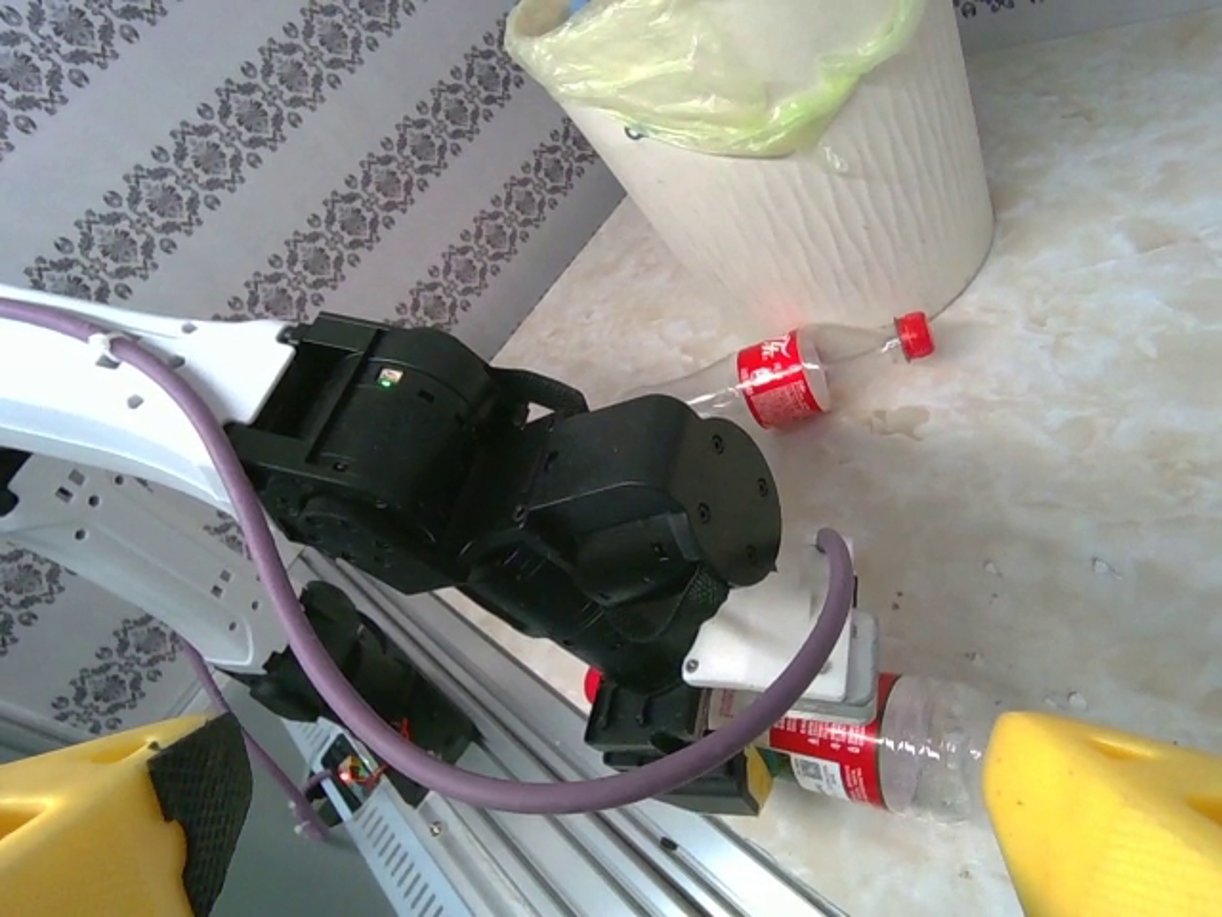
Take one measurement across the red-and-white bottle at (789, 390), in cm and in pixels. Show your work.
Real span ≈ 6.0 cm
Edge pixels: (770, 338), (800, 419)
Span in pixels = √((800 − 770)² + (419 − 338)²) = 86 px
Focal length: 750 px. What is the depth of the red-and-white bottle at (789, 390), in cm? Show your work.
Depth = focal length × real span / span in pixels = 750 × 6.0 / 86 = 52.3 cm
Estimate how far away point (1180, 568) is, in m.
0.361
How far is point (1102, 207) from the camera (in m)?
0.516
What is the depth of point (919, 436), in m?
0.489
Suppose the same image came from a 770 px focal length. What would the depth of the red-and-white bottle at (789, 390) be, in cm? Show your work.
Depth = focal length × real span / span in pixels = 770 × 6.0 / 86 = 53.7 cm
